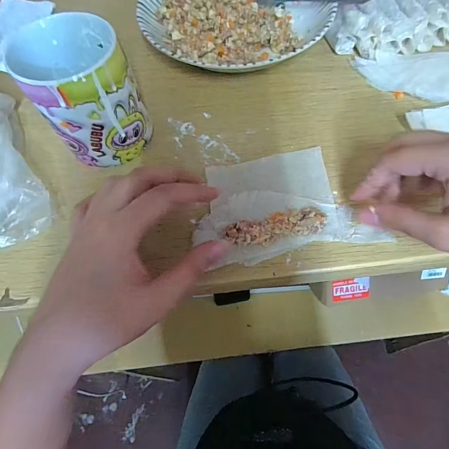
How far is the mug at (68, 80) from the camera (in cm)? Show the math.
Endpoints: (47, 16), (115, 166)
Physical size ≈ 14.0 cm
Size in pixels = sqrt((115 - 47)^2 + (166 - 16)^2) = 165 px
Focal length ≈ 330 px
Depth = focal length * physical size / size in pixels = 330 * 14.0 / 165 = 28.0 cm
